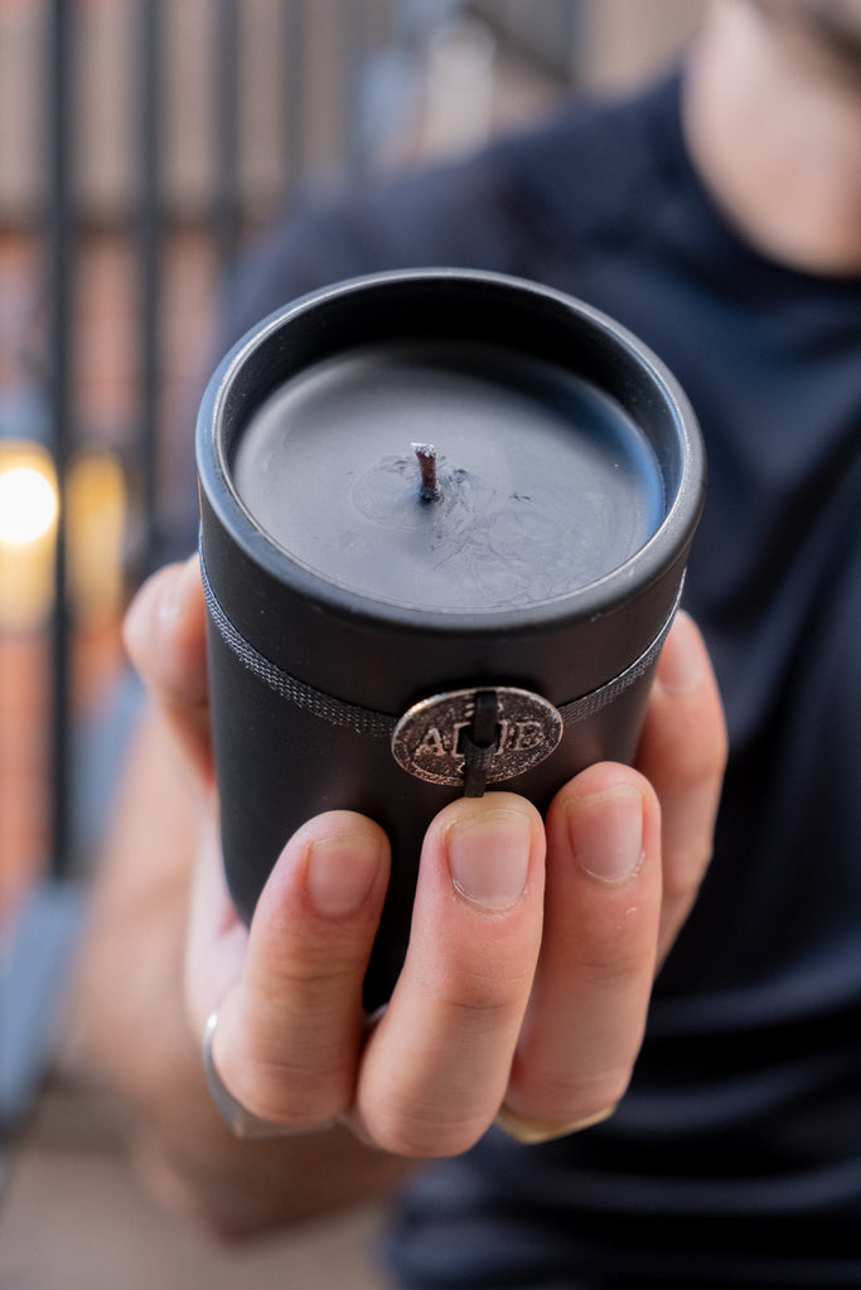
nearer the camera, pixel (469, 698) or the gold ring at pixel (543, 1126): Pixel (469, 698)
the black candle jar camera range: 9 inches
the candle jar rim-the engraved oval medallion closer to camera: The engraved oval medallion
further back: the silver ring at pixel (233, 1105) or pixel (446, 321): The silver ring at pixel (233, 1105)
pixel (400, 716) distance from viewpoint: 9 inches
